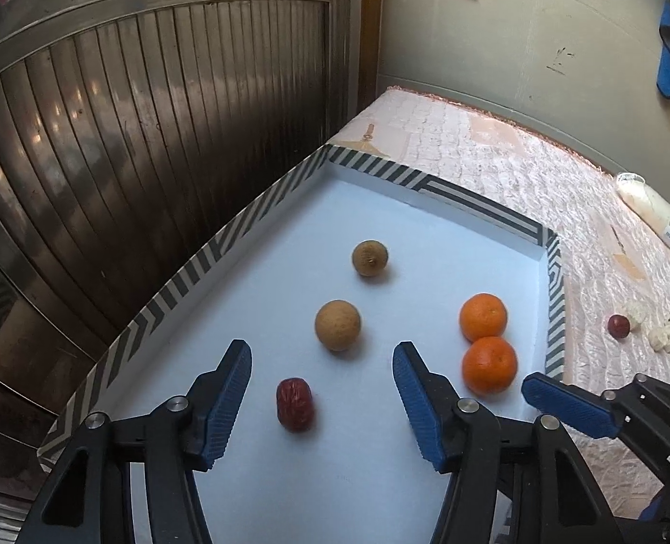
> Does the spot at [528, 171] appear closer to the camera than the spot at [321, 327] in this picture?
no
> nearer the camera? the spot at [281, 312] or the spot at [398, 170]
the spot at [281, 312]
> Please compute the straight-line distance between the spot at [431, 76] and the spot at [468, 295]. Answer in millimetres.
697mm
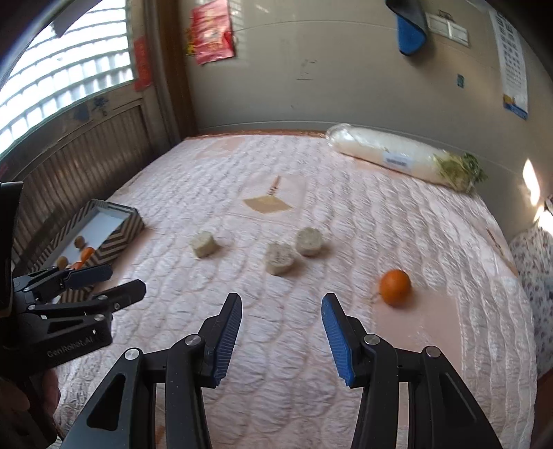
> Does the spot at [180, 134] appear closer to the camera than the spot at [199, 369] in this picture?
no
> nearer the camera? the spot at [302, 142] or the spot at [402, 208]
the spot at [402, 208]
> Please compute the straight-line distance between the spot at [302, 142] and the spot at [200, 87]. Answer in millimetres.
553mm
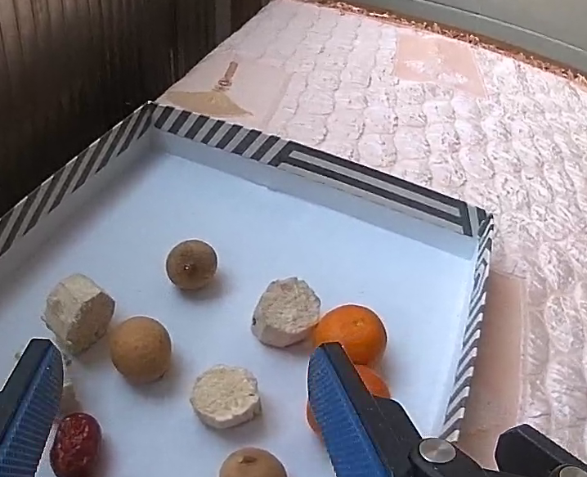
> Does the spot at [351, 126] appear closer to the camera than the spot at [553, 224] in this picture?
no
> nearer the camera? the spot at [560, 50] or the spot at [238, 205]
the spot at [238, 205]
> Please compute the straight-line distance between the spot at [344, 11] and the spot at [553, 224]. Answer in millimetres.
407mm
